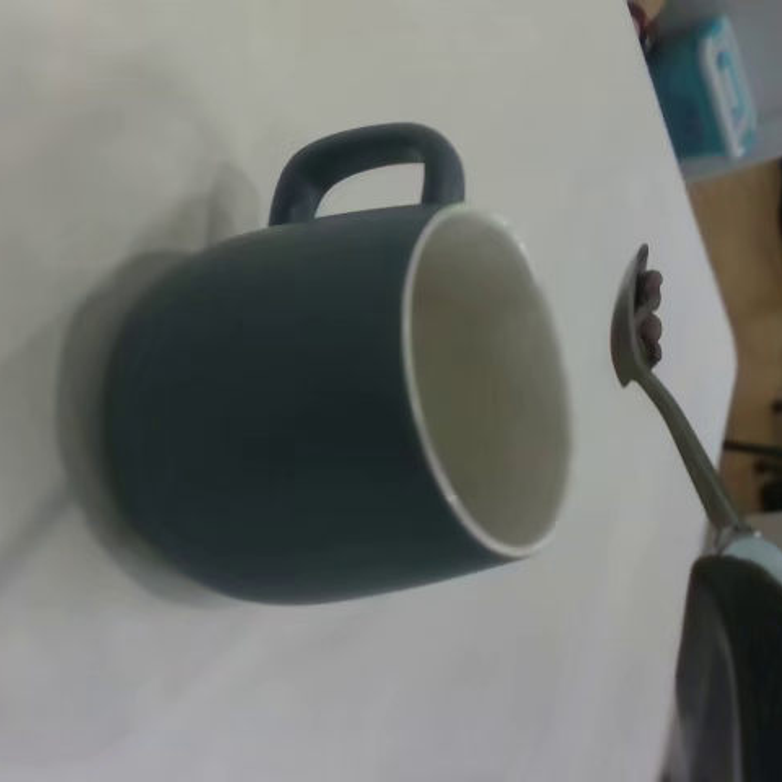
the cup measured width: 11.1 cm
camera depth of the cup: 20.2 cm
